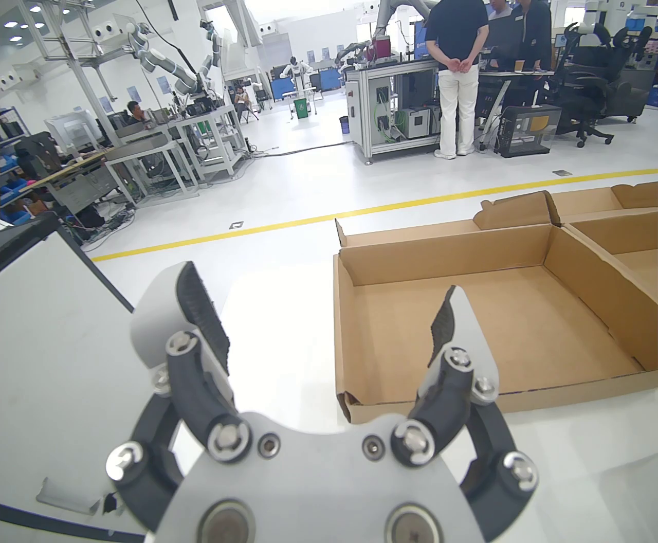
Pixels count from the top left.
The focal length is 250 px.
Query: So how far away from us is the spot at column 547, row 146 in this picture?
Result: 102.4 inches.
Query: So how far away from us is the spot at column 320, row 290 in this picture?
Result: 16.4 inches.
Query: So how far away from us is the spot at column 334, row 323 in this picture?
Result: 10.5 inches.
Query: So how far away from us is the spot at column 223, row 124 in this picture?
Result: 145.2 inches.
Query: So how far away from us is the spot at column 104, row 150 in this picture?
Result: 124.2 inches.
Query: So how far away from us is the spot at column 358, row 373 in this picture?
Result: 10.1 inches.
